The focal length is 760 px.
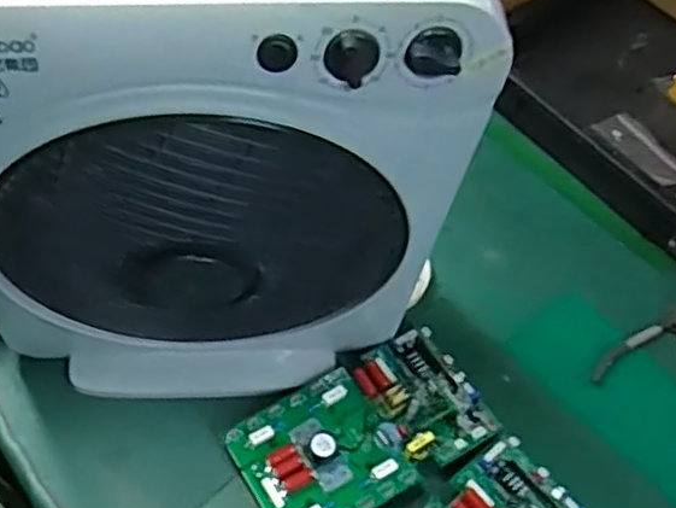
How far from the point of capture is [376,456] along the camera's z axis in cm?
68.1

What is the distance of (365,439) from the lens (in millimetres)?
685

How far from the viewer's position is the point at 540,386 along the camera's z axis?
762 mm

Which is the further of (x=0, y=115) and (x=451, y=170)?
(x=451, y=170)

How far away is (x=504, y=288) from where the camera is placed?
841 millimetres

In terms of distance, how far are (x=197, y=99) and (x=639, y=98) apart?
2.322ft

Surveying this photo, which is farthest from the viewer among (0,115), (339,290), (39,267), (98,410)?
(98,410)

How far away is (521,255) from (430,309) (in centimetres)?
14.2

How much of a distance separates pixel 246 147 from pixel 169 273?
138 millimetres

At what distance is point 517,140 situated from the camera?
0.987m

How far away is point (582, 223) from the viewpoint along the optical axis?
920 mm

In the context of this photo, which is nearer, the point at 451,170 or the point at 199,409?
the point at 451,170

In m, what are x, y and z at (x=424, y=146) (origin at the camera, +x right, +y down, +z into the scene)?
(0.054, -0.068, 0.492)

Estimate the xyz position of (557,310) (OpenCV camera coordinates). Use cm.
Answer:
(22.7, 6.0, 83.1)

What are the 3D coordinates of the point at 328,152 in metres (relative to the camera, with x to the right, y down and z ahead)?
(-0.007, -0.064, 0.483)

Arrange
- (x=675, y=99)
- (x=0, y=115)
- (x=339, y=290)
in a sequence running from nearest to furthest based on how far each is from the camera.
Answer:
(x=0, y=115)
(x=339, y=290)
(x=675, y=99)

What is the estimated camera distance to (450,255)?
0.857 meters

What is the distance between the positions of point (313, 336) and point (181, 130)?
13.25 inches

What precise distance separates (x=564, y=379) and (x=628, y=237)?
0.223m

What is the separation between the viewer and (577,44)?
100.9 cm

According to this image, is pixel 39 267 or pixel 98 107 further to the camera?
pixel 39 267

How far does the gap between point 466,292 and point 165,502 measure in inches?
14.90

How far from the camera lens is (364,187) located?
51.7 centimetres
